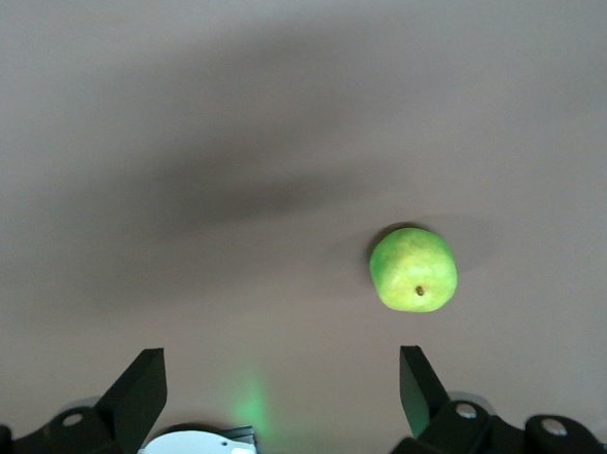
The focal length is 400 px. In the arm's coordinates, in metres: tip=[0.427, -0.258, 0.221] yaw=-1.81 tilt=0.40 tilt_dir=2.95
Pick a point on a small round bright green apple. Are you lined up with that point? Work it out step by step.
Small round bright green apple: at (413, 263)
Going straight down, the gripper lands at: (287, 152)
Error right in the picture ≈ 0.108 m
Error up in the picture ≈ -0.084 m
Picture right, in the arm's axes = (cos(yaw), sin(yaw)) = (cos(-1.81), sin(-1.81)) = (-0.237, -0.972)
Picture up, in the arm's axes = (-sin(yaw), cos(yaw)) = (0.972, -0.237)
Move = error right × picture right + error up × picture up = 0.108 × (-0.237, -0.972) + (-0.084) × (0.972, -0.237) = (-0.107, -0.085) m
Target = tip + move = (0.427, -0.258) + (-0.107, -0.085) = (0.320, -0.343) m
Distance to move = √((-0.107)² + (-0.085)²) = 0.137 m
Lined up (within 0.02 m)? 0.137 ≥ 0.02, so no
